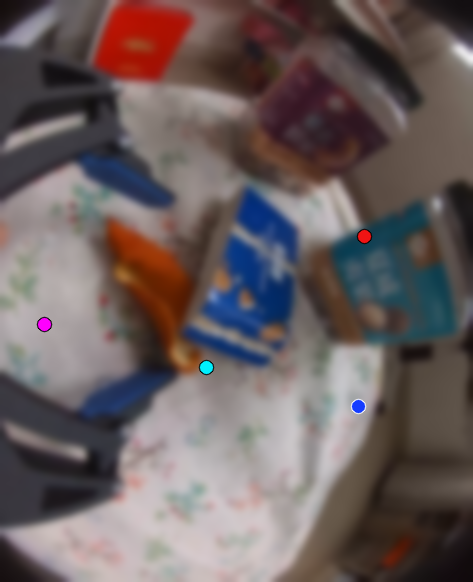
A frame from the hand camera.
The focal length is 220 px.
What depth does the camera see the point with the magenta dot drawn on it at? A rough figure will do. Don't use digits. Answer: Eighty-three millimetres
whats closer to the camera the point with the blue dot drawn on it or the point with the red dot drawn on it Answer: The point with the red dot drawn on it
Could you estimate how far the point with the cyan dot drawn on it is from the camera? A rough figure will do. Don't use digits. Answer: One hundred twenty-four millimetres
